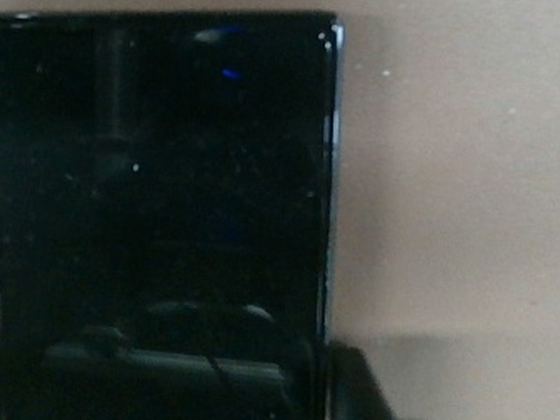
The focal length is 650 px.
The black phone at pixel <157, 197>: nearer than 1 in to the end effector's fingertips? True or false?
False.
